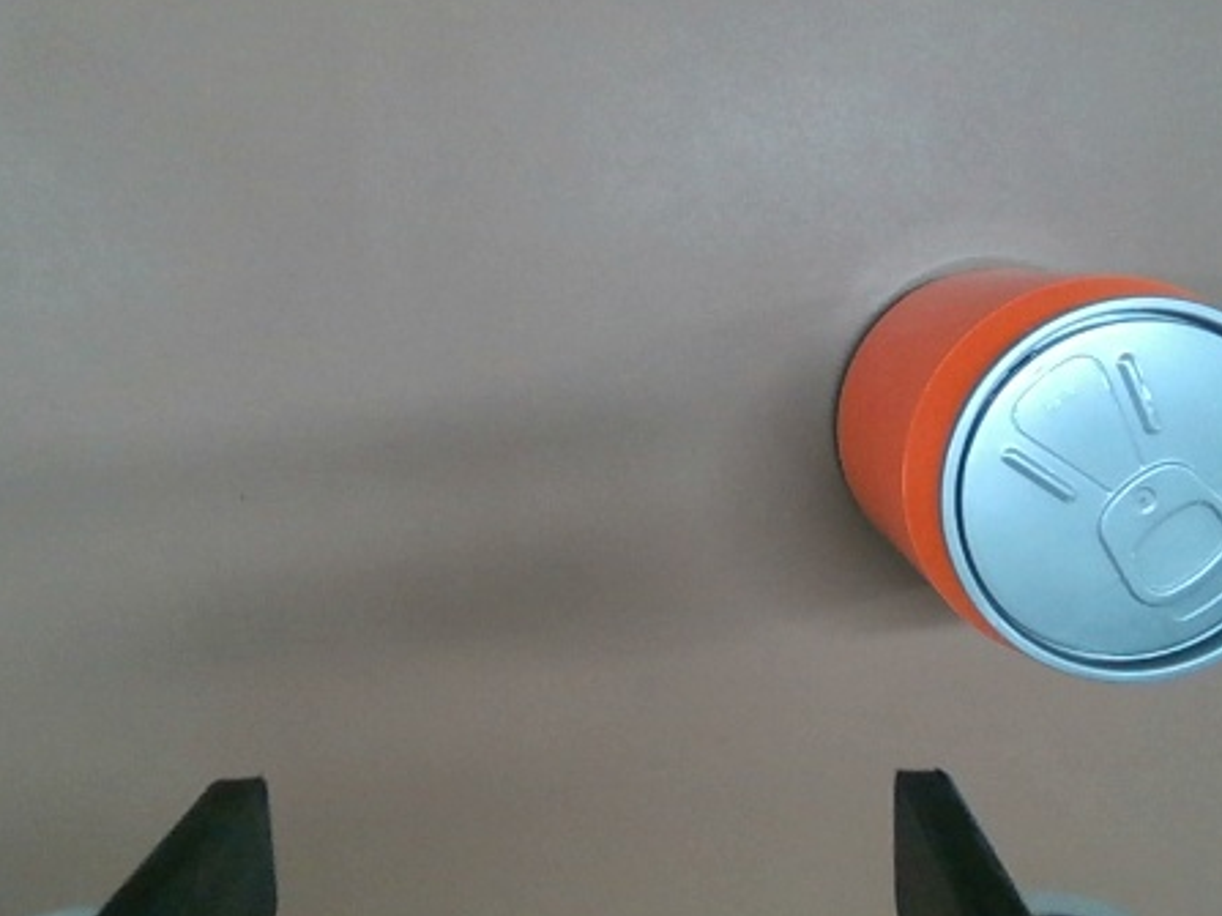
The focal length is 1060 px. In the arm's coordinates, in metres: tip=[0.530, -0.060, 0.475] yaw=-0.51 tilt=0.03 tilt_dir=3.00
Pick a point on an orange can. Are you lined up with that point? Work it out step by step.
Orange can: pixel (1094, 455)
Where the gripper would land: (649, 403)
Offset right in the picture ≈ 0.187 m
Offset up in the picture ≈ 0.003 m
Picture right, in the arm's axes = (cos(yaw), sin(yaw)) = (cos(-0.51), sin(-0.51)) = (0.873, -0.488)
Picture up, in the arm's axes = (-sin(yaw), cos(yaw)) = (0.488, 0.873)
Move = offset right × picture right + offset up × picture up = 0.187 × (0.873, -0.488) + 0.003 × (0.488, 0.873) = (0.165, -0.089) m
Target = tip + move = (0.530, -0.060) + (0.165, -0.089) = (0.695, -0.149) m
Length of the move = √(0.165² + (-0.089)²) = 0.187 m
Lined up (within 0.02 m)? 0.187 ≥ 0.02, so no
